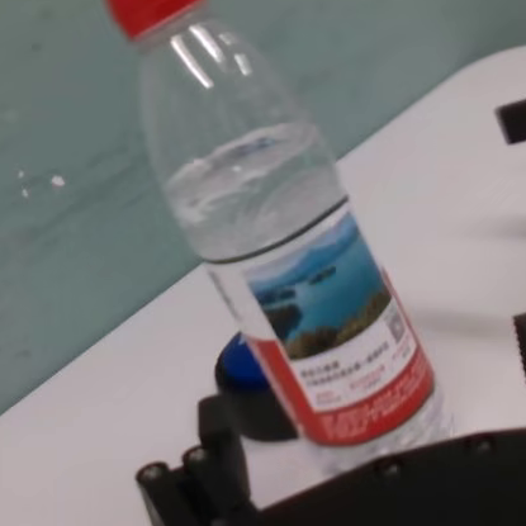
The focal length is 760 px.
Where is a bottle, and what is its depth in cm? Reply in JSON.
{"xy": [242, 161], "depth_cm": 25.7}
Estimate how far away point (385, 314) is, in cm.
28.5
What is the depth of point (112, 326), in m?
0.605
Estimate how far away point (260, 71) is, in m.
0.265
